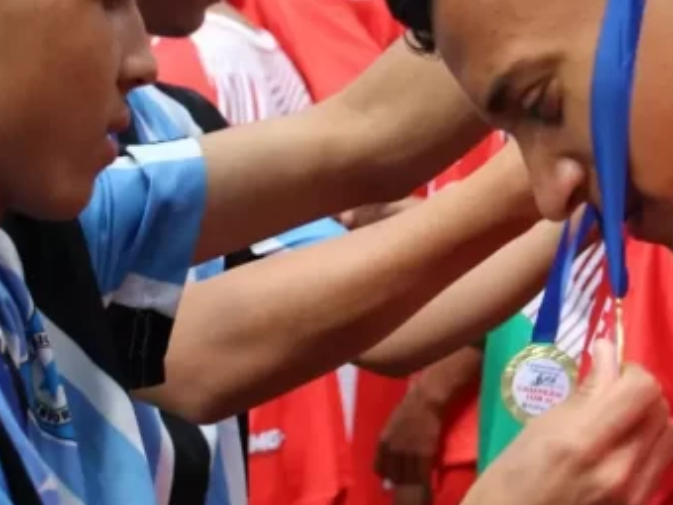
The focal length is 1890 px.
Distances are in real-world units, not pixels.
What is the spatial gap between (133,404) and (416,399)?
2.51 m

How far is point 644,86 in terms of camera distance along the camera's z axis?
1.80 m

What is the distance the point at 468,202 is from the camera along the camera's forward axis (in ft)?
8.51

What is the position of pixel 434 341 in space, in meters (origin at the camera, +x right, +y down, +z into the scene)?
(0.17, 0.15, 3.24)

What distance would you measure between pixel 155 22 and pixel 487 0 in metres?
1.45

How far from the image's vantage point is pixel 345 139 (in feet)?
8.62

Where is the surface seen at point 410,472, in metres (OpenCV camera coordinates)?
(0.18, 0.54, 4.66)

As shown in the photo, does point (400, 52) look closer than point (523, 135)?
No

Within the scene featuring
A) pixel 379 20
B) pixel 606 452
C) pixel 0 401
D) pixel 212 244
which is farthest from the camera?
pixel 379 20

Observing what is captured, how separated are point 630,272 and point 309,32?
109 inches

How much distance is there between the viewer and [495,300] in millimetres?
3054

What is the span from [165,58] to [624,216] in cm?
290

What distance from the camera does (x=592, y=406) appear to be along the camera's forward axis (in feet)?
6.16

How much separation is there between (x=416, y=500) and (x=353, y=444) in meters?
0.65

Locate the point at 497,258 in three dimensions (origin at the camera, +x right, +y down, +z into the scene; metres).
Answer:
(0.26, 0.01, 3.02)

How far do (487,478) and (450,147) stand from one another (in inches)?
34.5

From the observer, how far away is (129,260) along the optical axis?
7.56 ft

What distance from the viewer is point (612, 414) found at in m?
1.87

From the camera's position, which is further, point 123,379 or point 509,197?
point 509,197

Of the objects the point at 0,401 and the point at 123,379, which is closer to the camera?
the point at 0,401

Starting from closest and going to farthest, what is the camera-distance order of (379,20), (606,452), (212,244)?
(606,452)
(212,244)
(379,20)

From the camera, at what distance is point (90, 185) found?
180 centimetres

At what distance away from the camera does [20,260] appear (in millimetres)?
2011
